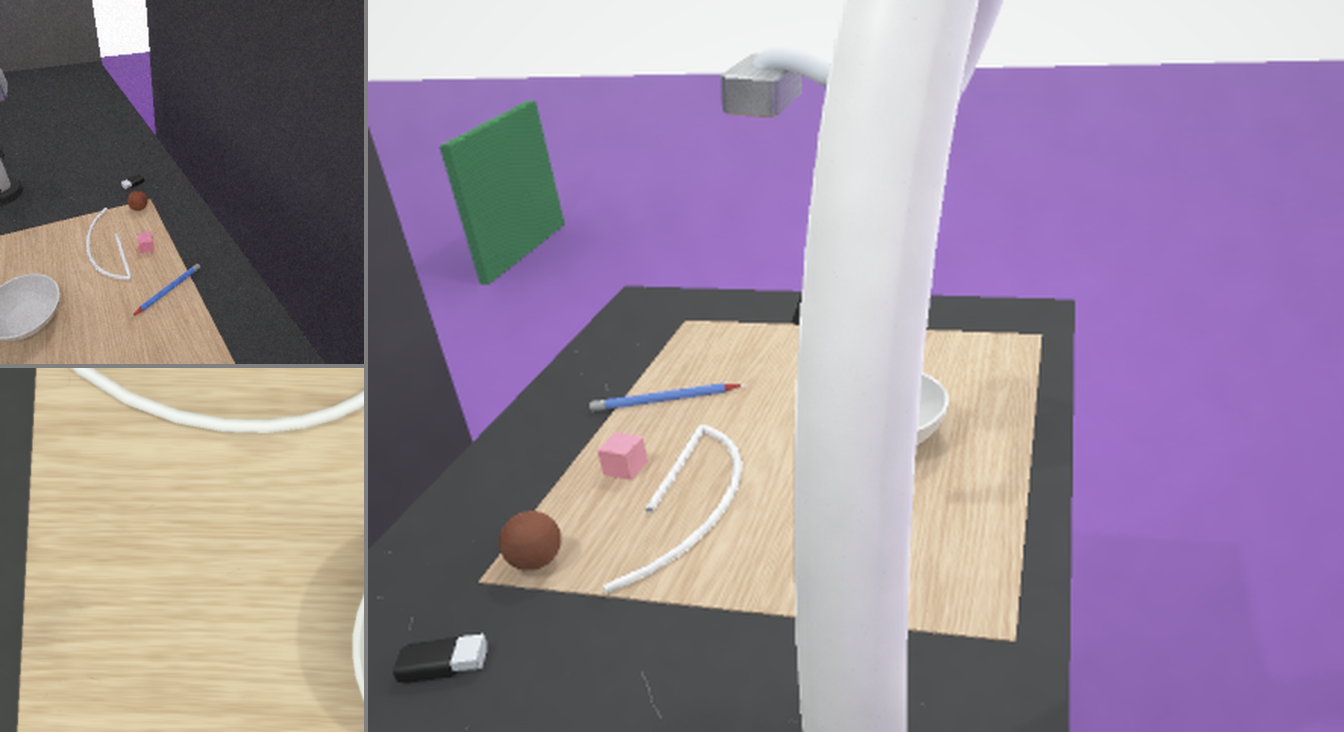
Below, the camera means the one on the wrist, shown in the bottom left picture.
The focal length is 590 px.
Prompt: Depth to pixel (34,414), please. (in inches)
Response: 13 in.

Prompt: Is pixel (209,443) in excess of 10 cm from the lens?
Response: yes

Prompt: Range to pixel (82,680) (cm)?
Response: Depth: 32 cm.

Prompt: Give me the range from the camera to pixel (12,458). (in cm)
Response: Depth: 32 cm.

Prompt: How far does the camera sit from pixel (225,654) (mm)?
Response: It's about 307 mm away.

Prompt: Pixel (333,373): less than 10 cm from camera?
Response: no

